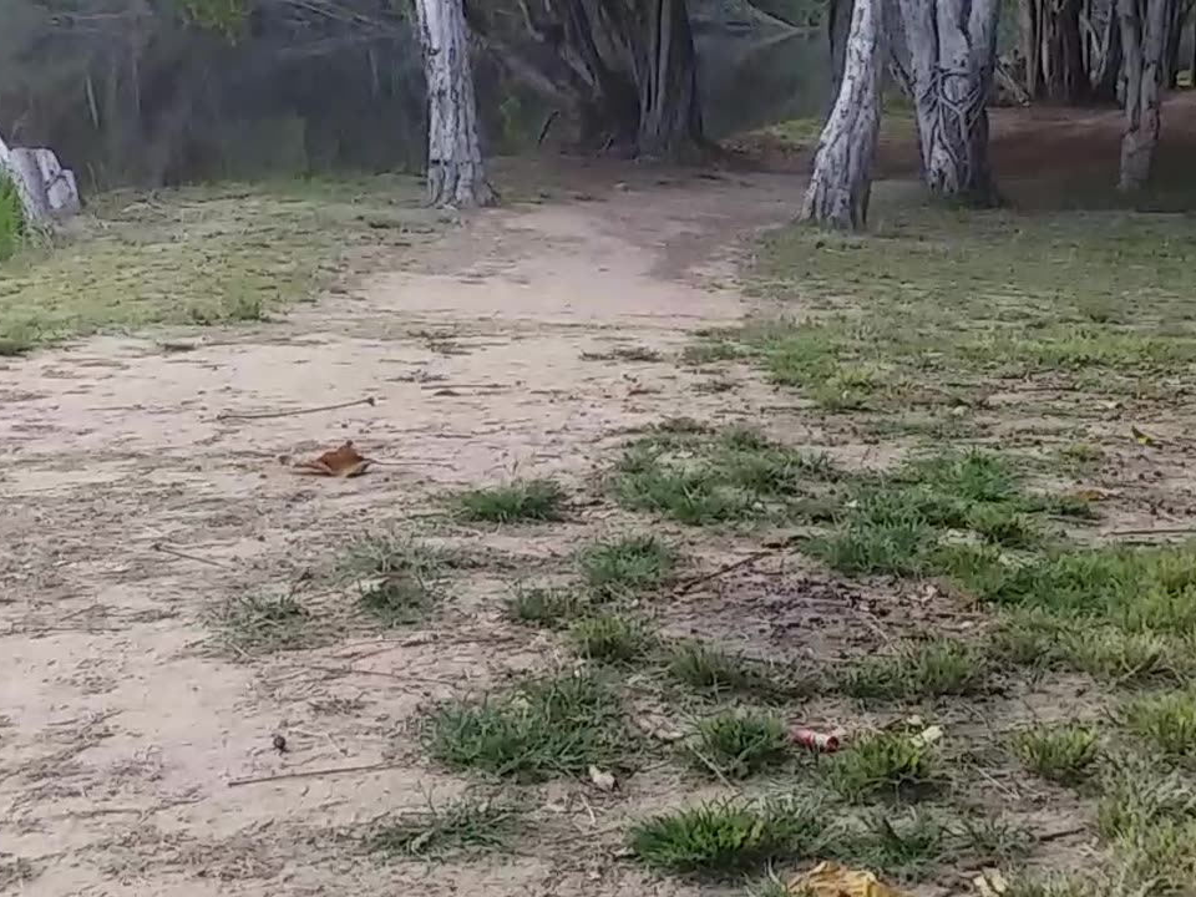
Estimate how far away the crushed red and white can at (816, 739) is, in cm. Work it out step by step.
Opposite edges: (790, 736), (842, 741)
Physical size ≈ 8.5 cm
Size in the image = √((842 − 790)² + (741 − 736)²) = 52 px
Focal length ≈ 1750 px
Depth = focal length × physical size / size in the image = 1750 × 8.5 / 52 = 286.1 cm
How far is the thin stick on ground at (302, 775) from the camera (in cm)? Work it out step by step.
Opposite edges: (227, 783), (398, 764)
Physical size ≈ 27.4 cm
Size in the image = √((398 − 227)² + (783 − 764)²) = 172 px
Depth = focal length × physical size / size in the image = 1750 × 27.4 / 172 = 278.8 cm
